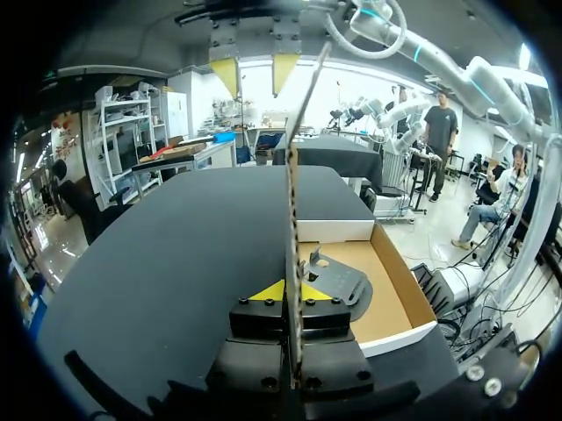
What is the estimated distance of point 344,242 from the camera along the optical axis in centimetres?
30.3

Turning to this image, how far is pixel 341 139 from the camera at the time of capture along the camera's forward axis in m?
1.635

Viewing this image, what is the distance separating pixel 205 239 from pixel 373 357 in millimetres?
313

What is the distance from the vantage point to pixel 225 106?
384.3 centimetres

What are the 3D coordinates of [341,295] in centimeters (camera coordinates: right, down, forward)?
(6.1, 9.2, 19.8)

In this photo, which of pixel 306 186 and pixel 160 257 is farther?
pixel 306 186

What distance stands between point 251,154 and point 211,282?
13.540 feet

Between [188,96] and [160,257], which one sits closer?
[160,257]

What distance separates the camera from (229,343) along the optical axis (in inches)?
2.61

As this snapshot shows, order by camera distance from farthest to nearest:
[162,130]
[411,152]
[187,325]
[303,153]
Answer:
[162,130] > [411,152] > [303,153] > [187,325]

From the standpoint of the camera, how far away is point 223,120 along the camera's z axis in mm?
4000

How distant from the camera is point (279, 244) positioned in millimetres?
303

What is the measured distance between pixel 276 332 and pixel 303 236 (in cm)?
22.9

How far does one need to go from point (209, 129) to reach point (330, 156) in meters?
3.863

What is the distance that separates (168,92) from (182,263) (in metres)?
3.822

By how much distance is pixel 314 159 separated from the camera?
112.8 cm

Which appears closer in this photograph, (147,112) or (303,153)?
(303,153)

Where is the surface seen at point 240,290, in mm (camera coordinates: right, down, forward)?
(-63, 95, 219)

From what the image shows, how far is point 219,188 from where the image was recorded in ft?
1.742

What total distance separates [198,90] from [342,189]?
4697mm

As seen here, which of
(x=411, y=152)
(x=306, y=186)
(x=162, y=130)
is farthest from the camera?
(x=162, y=130)

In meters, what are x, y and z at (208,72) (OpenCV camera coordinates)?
(-2.034, -3.664, 3.284)

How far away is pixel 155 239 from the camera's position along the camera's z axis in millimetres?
303
